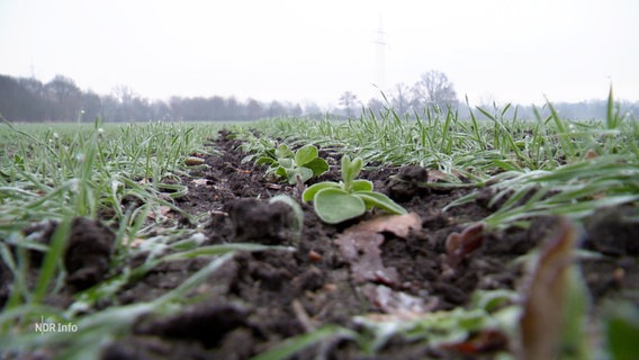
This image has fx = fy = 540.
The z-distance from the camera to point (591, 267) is 9 in.
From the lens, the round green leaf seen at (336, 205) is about 13 in away.
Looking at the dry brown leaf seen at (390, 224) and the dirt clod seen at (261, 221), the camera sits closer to the dirt clod.
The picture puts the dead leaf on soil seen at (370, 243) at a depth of 12 in.
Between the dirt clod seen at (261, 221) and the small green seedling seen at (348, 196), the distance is 3 in.
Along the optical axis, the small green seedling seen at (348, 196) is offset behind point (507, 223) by 3 in.
